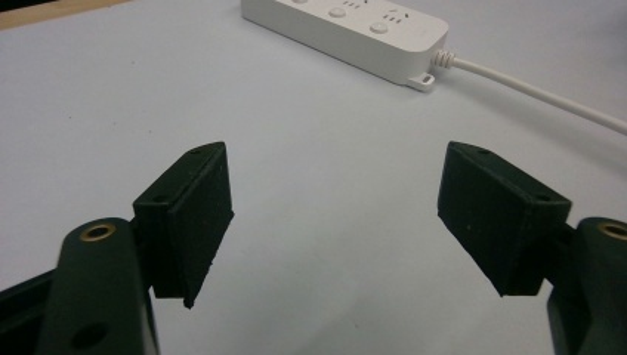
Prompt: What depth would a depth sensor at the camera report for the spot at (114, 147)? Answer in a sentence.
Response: Its depth is about 22.2 centimetres.

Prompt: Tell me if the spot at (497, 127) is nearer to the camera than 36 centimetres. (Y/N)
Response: Y

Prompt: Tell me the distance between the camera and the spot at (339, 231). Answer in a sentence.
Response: I'd estimate 18.3 centimetres.

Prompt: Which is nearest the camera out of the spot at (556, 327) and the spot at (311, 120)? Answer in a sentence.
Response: The spot at (556, 327) is nearer the lens.

